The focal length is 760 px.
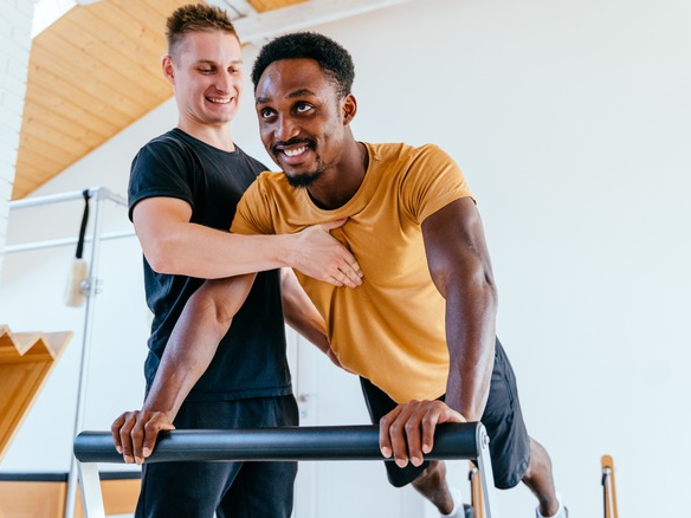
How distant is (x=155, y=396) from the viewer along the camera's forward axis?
1.41 m

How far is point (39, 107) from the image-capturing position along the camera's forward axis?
4.93m

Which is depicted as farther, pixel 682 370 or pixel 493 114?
pixel 493 114

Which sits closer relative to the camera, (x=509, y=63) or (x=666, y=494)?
(x=666, y=494)

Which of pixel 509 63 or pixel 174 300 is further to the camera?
pixel 509 63

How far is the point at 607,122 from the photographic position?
13.7ft

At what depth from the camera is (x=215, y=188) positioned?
1.74 m

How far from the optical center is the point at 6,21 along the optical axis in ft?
10.9

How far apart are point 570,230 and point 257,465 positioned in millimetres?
2882

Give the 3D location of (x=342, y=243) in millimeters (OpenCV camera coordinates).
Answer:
(-6, -32, 1548)

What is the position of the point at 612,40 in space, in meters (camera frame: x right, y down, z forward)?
(1.51, -1.24, 4.28)

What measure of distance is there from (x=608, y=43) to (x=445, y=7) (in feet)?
3.40

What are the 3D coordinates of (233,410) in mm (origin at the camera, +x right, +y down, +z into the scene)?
(-234, 318, 1599)

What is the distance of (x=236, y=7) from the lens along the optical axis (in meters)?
4.90

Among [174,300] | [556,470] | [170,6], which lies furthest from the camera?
[170,6]

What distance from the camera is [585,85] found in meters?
4.27

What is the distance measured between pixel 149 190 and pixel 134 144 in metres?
3.99

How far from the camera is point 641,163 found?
4051 mm

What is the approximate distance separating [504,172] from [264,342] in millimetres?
2938

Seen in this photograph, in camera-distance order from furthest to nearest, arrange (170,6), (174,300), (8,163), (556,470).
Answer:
(170,6)
(556,470)
(8,163)
(174,300)

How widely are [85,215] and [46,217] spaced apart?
2.53 metres

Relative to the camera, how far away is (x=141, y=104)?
5385mm

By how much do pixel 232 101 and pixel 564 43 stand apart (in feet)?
10.1
